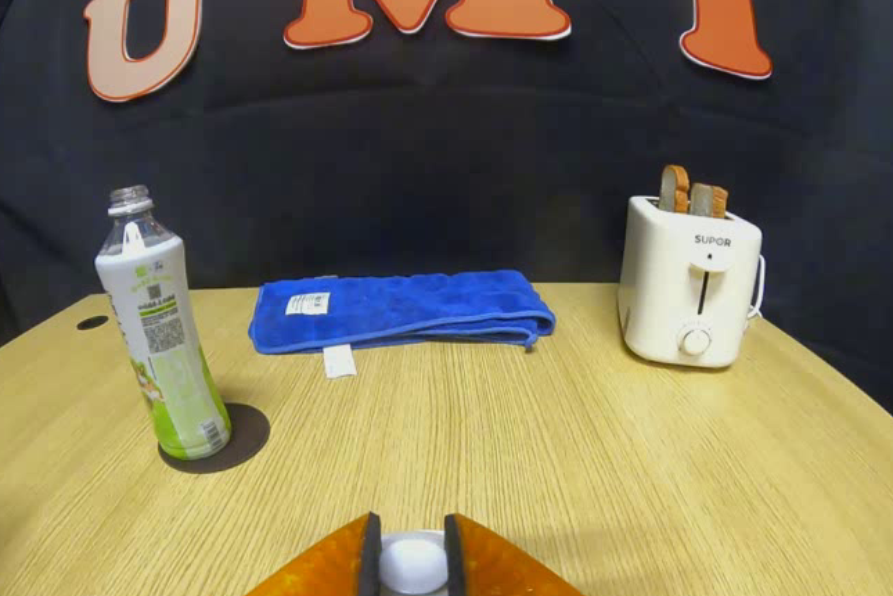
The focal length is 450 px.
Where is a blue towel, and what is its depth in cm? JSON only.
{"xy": [474, 305], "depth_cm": 54.4}
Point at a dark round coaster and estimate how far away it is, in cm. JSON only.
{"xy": [245, 444], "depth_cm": 34.0}
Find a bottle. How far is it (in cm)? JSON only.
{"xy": [141, 264], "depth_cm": 25.4}
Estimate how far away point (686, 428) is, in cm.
32.2
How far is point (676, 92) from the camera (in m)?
0.470
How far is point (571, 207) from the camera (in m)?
0.606
